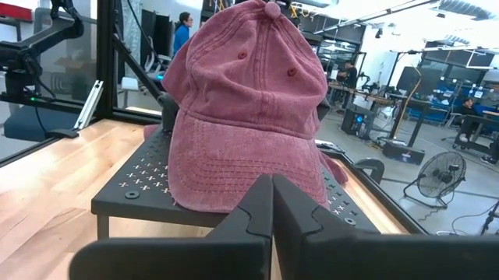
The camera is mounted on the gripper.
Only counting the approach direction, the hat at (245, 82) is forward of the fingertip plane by 134 millimeters.
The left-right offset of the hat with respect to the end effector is 12 millimeters to the left.
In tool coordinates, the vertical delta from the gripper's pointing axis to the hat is 26 millimeters up.
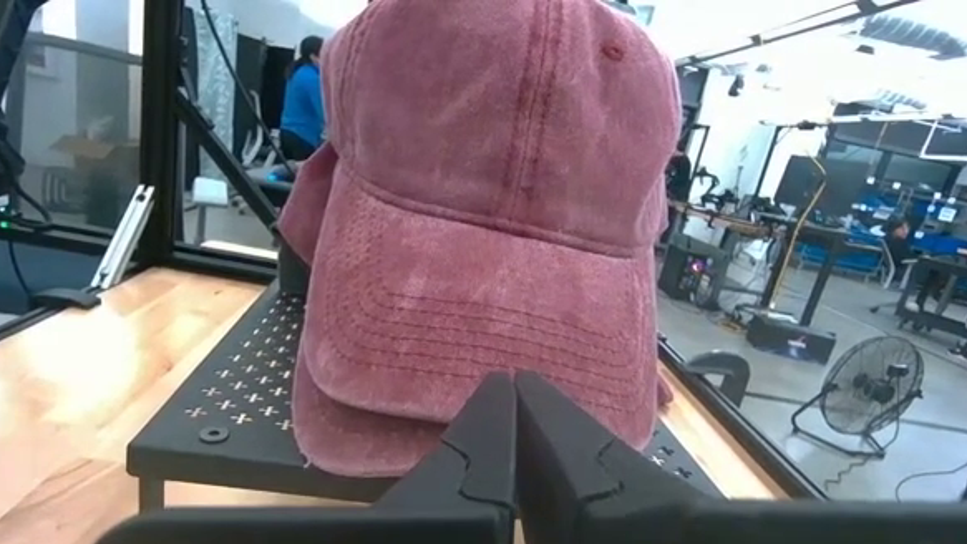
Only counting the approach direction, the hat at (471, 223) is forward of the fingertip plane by 84 millimeters.
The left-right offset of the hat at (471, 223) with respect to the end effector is 7 millimeters to the left.
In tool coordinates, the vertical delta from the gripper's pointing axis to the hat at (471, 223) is 17 millimeters up.
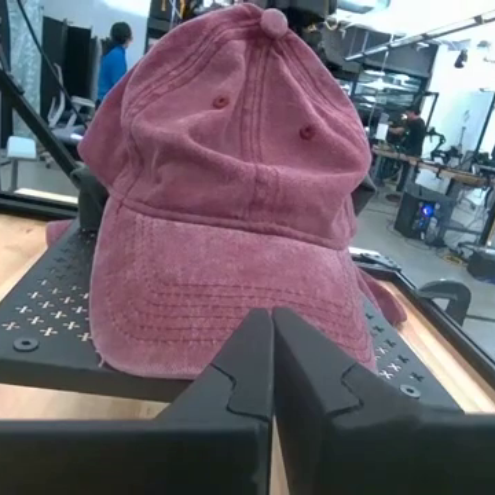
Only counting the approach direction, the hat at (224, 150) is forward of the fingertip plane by 132 millimeters.
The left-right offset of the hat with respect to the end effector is 12 millimeters to the left.
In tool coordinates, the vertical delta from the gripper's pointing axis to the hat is 24 millimeters up.
